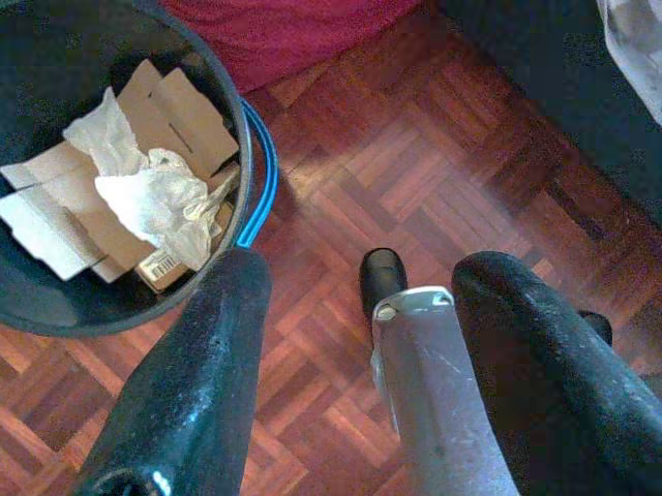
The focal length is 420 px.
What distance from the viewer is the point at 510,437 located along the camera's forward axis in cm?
7.7

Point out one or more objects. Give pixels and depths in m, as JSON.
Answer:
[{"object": "parquet floor", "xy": [414, 166], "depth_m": 0.634}]

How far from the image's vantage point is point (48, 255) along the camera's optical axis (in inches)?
17.14

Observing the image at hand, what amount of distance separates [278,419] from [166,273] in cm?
30.1

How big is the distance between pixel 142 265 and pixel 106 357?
249 millimetres

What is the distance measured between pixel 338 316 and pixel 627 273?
1.485ft

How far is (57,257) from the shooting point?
44.0 centimetres

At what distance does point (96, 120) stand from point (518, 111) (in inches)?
22.92

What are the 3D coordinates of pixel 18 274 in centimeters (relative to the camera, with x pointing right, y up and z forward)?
(-29.9, -2.7, 40.0)

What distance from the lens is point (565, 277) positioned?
63.6 centimetres

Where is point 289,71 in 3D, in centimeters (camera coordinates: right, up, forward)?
(-5.9, 25.0, 59.6)

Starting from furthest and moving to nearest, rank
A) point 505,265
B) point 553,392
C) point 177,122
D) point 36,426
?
1. point 36,426
2. point 177,122
3. point 505,265
4. point 553,392

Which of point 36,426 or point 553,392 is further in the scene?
point 36,426

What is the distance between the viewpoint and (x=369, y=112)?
633mm

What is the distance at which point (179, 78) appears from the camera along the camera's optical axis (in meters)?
0.42

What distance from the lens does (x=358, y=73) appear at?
63.2 cm

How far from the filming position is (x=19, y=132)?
434 millimetres

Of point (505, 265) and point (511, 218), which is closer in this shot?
point (505, 265)
